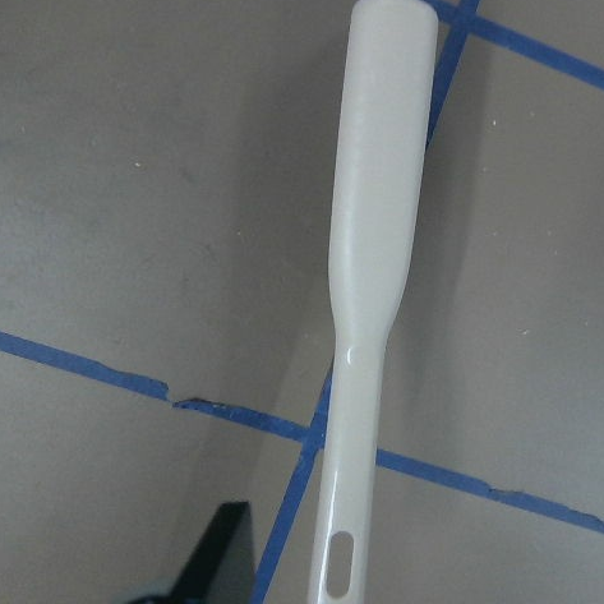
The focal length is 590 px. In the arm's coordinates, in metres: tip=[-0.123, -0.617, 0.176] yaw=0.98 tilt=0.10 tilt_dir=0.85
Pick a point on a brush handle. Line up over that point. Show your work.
Brush handle: at (392, 30)
Spot straight below the gripper: (378, 371)
Error right in the picture ≈ 0.004 m
Error up in the picture ≈ 0.163 m
Picture right, in the arm's axes = (cos(yaw), sin(yaw)) = (cos(0.98), sin(0.98)) = (0.557, 0.830)
Picture up, in the arm's axes = (-sin(yaw), cos(yaw)) = (-0.830, 0.557)
Move = error right × picture right + error up × picture up = 0.004 × (0.557, 0.830) + 0.163 × (-0.830, 0.557) = (-0.133, 0.094) m
New position = tip + move = (-0.123, -0.617) + (-0.133, 0.094) = (-0.256, -0.523) m
Length of the move = √((-0.133)² + 0.094²) = 0.163 m
Lined up before the move (within 0.02 m)? 0.163 ≥ 0.02, so no
